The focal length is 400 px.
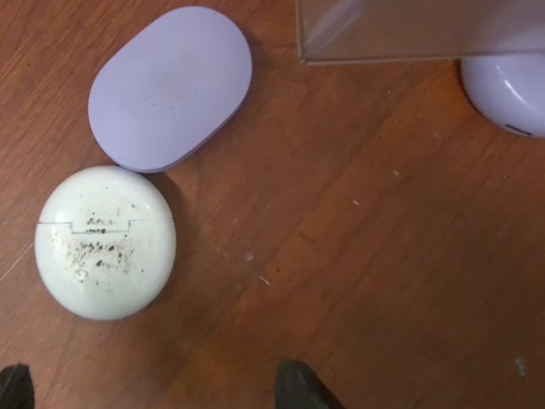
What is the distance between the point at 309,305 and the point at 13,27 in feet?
0.494

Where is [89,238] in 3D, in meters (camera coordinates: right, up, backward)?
(-0.059, -0.011, -0.121)

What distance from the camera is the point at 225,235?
15.1cm

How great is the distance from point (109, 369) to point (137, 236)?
0.051 meters

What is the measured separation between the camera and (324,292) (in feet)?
0.524

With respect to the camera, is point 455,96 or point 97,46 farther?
point 455,96

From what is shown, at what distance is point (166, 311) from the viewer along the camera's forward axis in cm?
14.6

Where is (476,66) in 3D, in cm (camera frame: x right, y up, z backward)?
(6.7, 4.5, -15.9)

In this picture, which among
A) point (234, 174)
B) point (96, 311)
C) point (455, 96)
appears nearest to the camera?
point (96, 311)

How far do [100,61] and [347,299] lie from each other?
12.5 cm

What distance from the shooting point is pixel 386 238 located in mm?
166

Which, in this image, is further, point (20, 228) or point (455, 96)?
point (455, 96)

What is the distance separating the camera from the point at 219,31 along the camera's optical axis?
128 millimetres

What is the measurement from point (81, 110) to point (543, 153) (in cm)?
17.4

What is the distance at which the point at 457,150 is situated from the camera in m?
0.173

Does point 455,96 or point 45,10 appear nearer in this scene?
point 45,10

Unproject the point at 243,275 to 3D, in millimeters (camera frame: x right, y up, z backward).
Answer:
(-12, -24, -153)

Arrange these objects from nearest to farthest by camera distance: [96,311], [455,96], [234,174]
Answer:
[96,311], [234,174], [455,96]

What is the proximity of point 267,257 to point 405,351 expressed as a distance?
0.057 metres

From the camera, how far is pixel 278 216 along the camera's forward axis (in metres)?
0.156

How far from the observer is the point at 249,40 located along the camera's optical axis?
0.506 ft

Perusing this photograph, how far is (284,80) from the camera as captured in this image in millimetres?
157

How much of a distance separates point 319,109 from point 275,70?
0.022 m
